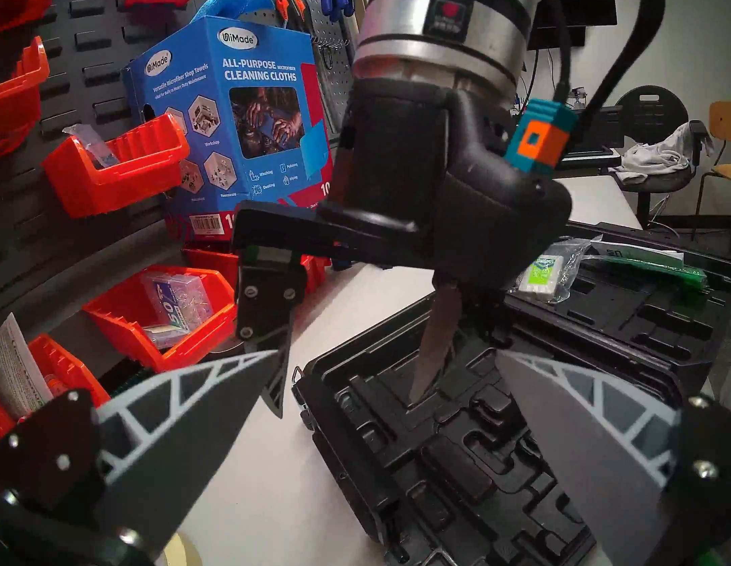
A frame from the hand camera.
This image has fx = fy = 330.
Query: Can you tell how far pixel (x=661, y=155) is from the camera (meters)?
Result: 1.326 meters
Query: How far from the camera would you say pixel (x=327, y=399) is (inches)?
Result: 10.0 inches
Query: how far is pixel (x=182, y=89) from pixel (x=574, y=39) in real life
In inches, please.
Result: 96.1 inches
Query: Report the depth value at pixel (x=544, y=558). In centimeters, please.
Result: 15.7 centimeters
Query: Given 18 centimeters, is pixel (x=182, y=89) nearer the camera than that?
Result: No
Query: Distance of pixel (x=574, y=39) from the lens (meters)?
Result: 1.688 meters
